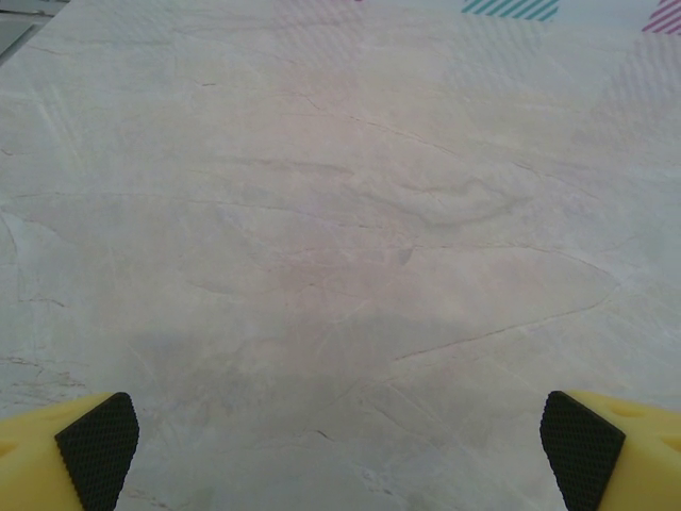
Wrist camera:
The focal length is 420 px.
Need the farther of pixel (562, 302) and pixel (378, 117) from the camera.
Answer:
Pixel (378, 117).
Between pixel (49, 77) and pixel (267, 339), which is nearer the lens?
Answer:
Pixel (267, 339).
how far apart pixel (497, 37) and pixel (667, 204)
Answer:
About 7.6 inches.
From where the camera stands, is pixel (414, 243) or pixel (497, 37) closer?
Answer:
Pixel (414, 243).
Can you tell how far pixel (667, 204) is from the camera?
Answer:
About 9.1 inches.
